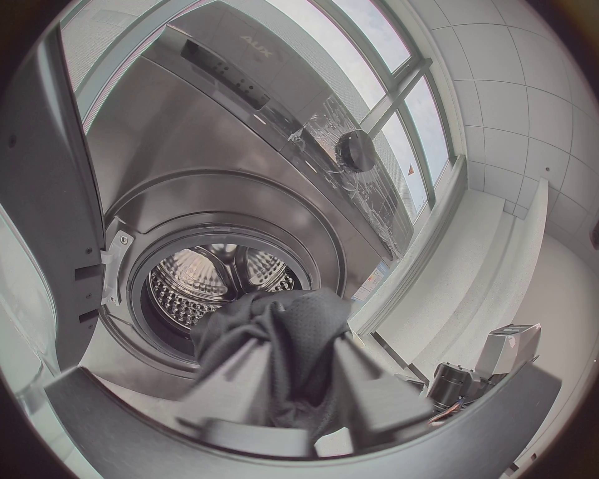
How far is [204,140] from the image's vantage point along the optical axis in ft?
0.449

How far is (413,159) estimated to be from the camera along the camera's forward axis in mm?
1321

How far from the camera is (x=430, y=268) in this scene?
1.815 metres

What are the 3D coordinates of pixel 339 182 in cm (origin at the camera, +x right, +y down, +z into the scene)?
(5.5, -7.8, 21.4)

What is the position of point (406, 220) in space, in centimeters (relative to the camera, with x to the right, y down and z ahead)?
(24.5, -4.2, 32.9)

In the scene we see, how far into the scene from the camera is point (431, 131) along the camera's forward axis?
1.228m

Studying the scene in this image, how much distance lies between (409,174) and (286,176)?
176.2 centimetres

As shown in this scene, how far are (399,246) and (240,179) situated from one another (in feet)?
1.161

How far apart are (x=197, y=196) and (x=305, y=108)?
161 millimetres

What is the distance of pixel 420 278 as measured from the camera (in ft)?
6.138

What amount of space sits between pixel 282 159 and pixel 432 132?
2.104m

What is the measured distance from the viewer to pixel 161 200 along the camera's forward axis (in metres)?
0.146

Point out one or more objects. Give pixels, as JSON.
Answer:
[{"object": "garment", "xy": [294, 349]}]

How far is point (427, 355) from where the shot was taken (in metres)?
1.434

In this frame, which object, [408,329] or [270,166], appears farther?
[408,329]

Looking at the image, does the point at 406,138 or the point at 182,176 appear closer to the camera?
the point at 182,176

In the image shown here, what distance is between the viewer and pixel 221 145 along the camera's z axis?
146 mm
